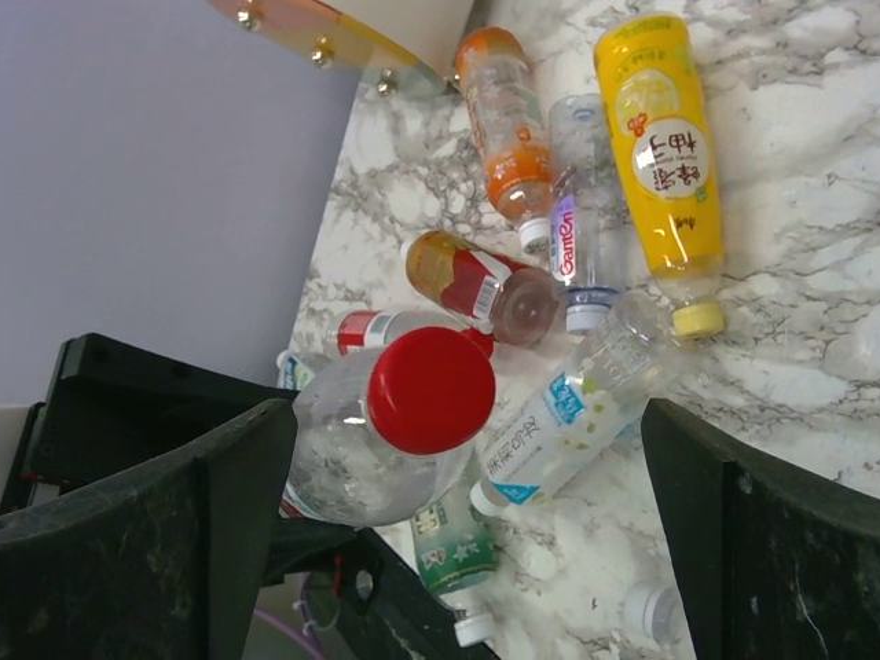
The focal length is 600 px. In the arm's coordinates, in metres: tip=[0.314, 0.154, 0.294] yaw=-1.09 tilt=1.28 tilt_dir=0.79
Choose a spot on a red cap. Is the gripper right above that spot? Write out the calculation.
Red cap: pixel (433, 378)
Spot straight below the gripper: (465, 407)
Offset right in the image ≈ -0.005 m
Offset up in the image ≈ 0.007 m
Image right, in the arm's axes = (cos(yaw), sin(yaw)) = (cos(-1.09), sin(-1.09)) = (0.462, -0.887)
Image up, in the arm's axes = (-sin(yaw), cos(yaw)) = (0.887, 0.462)
Move = offset right × image right + offset up × image up = -0.005 × (0.462, -0.887) + 0.007 × (0.887, 0.462) = (0.004, 0.008) m
Goal = tip + move = (0.314, 0.154) + (0.004, 0.008) = (0.318, 0.162) m
Length of the move = √(0.004² + 0.008²) = 0.009 m
Lined up (within 0.02 m)? 0.009 < 0.02, so yes
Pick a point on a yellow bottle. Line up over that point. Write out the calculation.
Yellow bottle: pixel (648, 76)
Spot straight below the gripper: (465, 407)
Offset right in the image ≈ -0.050 m (as if seen from straight overhead; perspective puts the point's pixel right of the landing spot)
Offset up in the image ≈ 0.242 m
Image right, in the arm's axes = (cos(yaw), sin(yaw)) = (cos(-1.09), sin(-1.09)) = (0.462, -0.887)
Image up, in the arm's axes = (-sin(yaw), cos(yaw)) = (0.887, 0.462)
Move = offset right × image right + offset up × image up = -0.050 × (0.462, -0.887) + 0.242 × (0.887, 0.462) = (0.192, 0.156) m
Goal = tip + move = (0.314, 0.154) + (0.192, 0.156) = (0.506, 0.310) m
Length of the move = √(0.192² + 0.156²) = 0.247 m
Lined up already (within 0.02 m)? 0.247 ≥ 0.02, so no
